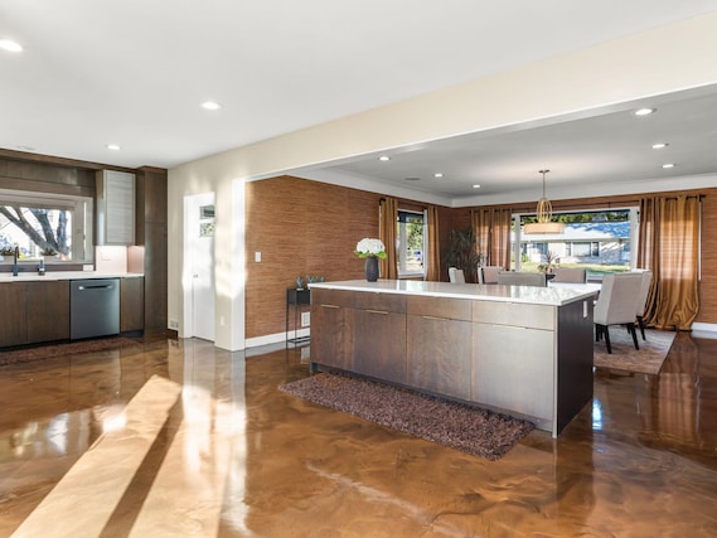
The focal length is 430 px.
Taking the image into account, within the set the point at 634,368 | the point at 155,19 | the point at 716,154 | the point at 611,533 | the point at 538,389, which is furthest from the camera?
the point at 716,154

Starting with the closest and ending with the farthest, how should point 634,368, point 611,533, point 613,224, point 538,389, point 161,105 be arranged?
1. point 611,533
2. point 538,389
3. point 161,105
4. point 634,368
5. point 613,224

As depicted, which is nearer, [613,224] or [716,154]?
[716,154]

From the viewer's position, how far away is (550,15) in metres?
2.35

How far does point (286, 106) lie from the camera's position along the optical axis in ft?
12.1

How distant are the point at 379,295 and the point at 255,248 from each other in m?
2.33

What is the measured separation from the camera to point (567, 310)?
9.78ft

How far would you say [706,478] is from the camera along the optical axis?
7.69 feet

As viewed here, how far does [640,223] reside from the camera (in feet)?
24.2

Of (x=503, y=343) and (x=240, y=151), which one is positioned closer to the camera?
(x=503, y=343)

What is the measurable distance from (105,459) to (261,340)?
10.3 ft

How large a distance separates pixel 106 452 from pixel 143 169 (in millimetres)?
4734

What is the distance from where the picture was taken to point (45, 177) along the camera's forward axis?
5.81 metres

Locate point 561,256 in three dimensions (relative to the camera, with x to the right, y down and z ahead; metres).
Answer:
(3.94, -0.24, 8.47)

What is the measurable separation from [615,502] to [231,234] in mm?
4495

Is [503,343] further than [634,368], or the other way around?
[634,368]

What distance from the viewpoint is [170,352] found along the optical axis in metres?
5.23

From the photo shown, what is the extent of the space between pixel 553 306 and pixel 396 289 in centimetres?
129

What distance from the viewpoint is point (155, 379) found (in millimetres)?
4061

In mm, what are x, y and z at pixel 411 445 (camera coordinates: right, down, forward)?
(330, 1104, 2706)

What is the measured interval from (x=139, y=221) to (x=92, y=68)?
373 centimetres

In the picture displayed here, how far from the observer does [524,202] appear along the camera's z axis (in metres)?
8.61

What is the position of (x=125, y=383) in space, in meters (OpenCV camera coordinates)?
(-2.15, 1.06, 3.94)
